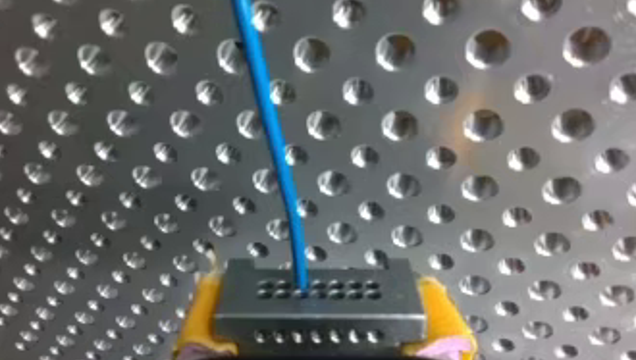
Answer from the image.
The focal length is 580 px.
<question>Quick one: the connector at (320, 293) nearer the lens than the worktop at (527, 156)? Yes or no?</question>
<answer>Yes.</answer>
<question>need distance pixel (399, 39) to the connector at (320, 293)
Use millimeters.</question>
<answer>About 62 mm.</answer>
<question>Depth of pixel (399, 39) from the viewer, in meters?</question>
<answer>I'd say 0.137 m.</answer>
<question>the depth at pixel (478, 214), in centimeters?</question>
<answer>16.4 cm from the camera.</answer>
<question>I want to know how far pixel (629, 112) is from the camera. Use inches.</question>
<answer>5.3 in or so.</answer>
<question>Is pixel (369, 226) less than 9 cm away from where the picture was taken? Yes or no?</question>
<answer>No.</answer>
